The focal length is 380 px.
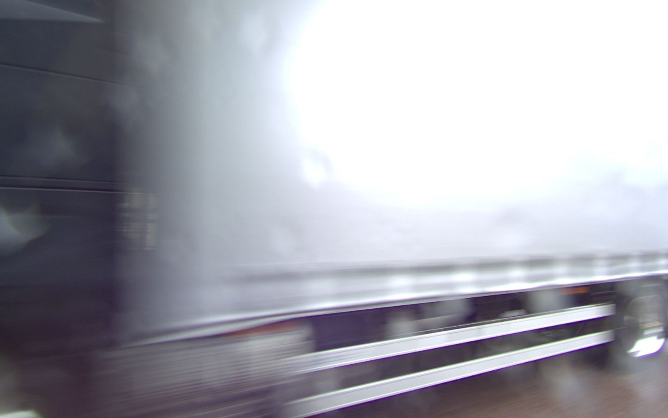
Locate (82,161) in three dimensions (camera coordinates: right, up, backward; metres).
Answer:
(-1.10, 0.20, -1.65)

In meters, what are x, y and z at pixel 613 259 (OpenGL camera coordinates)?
(2.65, -0.46, -3.63)

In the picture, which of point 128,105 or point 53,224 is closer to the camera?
point 53,224

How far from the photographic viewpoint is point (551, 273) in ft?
10.8

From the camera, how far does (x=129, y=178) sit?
1.71 metres

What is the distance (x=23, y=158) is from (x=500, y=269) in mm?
2912

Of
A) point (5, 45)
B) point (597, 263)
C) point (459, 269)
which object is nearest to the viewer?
point (5, 45)

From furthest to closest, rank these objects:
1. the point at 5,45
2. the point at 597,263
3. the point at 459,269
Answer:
1. the point at 597,263
2. the point at 459,269
3. the point at 5,45

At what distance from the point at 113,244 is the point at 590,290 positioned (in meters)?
3.66

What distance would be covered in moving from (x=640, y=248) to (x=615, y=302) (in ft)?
2.12

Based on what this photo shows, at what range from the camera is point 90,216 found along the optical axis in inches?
65.5

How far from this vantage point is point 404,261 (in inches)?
94.7

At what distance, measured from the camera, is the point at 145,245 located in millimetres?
1718

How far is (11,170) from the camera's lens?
153 cm

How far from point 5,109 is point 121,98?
1.40 feet

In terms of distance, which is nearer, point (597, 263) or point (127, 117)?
point (127, 117)

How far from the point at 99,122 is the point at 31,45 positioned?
1.19ft

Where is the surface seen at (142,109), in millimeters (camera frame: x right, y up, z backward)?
(-872, 433, -1732)

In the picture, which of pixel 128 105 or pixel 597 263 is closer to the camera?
pixel 128 105

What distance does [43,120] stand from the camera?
157cm

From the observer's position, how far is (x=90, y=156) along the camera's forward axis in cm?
168

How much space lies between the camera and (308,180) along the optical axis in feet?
6.97

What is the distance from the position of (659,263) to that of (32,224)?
5.35 meters
